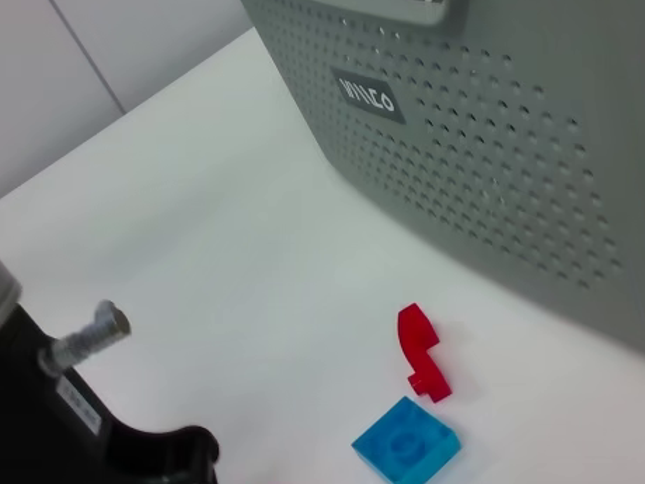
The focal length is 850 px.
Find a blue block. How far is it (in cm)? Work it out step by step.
Pixel: (405, 444)
Endpoints: (378, 474), (434, 418)
Apparent span = √((434 − 378)² + (474 − 418)²) = 79 px
Actual span ≈ 3.2 cm
Depth = focal length × actual span ÷ apparent span = 850 × 3.2 ÷ 79 = 34.4 cm
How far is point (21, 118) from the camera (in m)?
0.784
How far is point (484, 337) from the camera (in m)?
0.382
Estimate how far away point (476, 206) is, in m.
0.365
